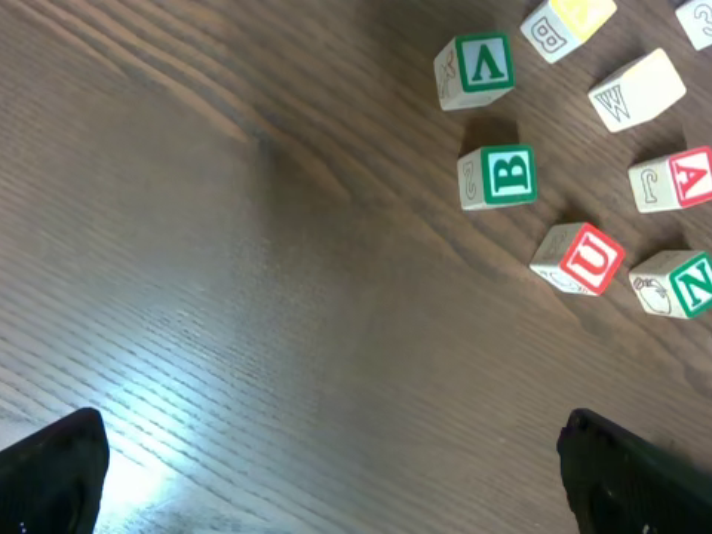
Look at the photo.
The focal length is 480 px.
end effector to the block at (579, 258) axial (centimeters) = 16.4
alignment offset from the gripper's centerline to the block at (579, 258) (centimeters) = 13.5 right and 3.7 down
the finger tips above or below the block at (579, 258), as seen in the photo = below
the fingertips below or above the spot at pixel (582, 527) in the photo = above
